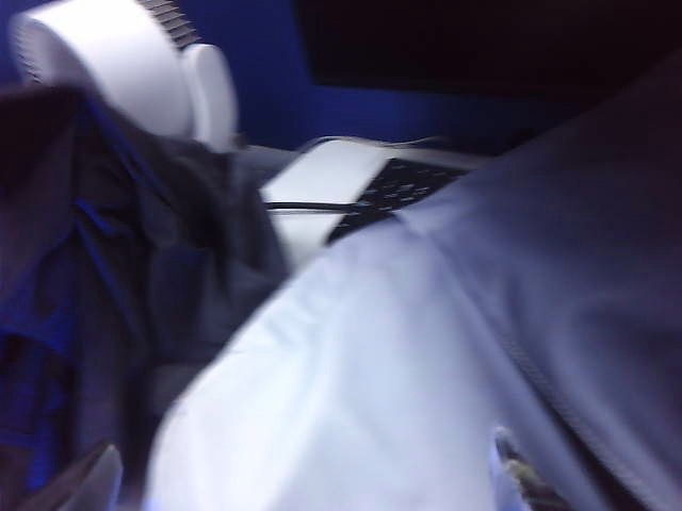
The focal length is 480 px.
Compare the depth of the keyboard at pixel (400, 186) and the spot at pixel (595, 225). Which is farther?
I'd go with the keyboard at pixel (400, 186).
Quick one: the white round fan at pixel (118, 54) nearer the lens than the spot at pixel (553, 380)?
no
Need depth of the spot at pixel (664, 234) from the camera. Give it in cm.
Around 21.9 centimeters.
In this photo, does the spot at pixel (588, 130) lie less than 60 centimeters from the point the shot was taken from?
yes
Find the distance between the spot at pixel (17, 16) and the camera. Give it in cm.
Estimated at 58.8 centimeters.
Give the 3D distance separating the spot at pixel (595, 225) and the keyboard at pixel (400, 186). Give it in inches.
Roughly 12.9 inches.
